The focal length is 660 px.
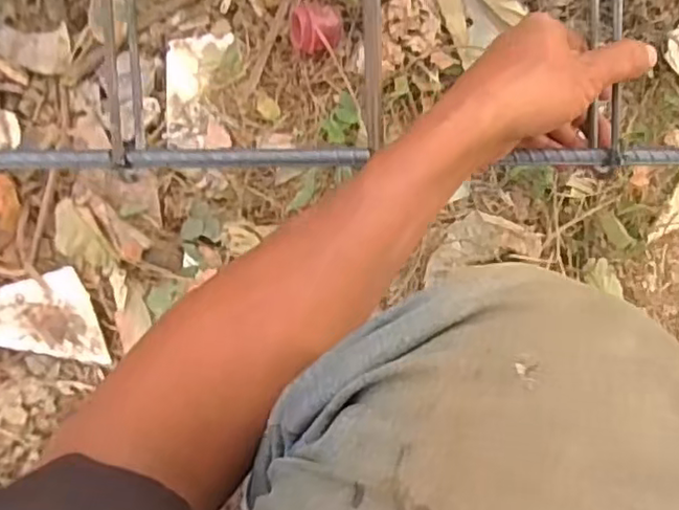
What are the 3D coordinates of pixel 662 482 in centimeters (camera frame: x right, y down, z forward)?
(7.7, 5.4, 15.2)

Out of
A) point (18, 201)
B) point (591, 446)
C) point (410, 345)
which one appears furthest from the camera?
point (18, 201)

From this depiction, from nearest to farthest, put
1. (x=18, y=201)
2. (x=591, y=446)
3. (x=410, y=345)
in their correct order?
(x=591, y=446)
(x=410, y=345)
(x=18, y=201)

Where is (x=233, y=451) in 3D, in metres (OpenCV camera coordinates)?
(-0.044, 0.084, 0.297)

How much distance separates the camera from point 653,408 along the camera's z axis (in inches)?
6.32

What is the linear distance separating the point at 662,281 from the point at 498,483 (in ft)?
1.553

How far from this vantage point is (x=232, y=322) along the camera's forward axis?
305 mm

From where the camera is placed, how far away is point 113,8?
0.555m

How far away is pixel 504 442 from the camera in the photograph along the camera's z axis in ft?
0.541

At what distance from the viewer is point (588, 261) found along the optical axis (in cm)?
54.8

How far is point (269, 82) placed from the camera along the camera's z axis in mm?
546

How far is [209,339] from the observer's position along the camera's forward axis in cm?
30.1

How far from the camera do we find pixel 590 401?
0.532ft

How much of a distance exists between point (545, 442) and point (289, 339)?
0.540 feet

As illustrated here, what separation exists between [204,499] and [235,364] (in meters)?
0.055

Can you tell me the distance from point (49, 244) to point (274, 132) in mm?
199

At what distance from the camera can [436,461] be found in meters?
0.174

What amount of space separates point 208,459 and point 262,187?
29.8 centimetres

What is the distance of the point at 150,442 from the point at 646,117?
490 millimetres

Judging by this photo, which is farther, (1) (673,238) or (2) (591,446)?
(1) (673,238)

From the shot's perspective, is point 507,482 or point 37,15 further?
point 37,15

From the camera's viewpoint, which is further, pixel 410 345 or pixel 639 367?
pixel 410 345

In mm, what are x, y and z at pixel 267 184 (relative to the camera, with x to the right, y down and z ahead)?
(-59, -59, 552)
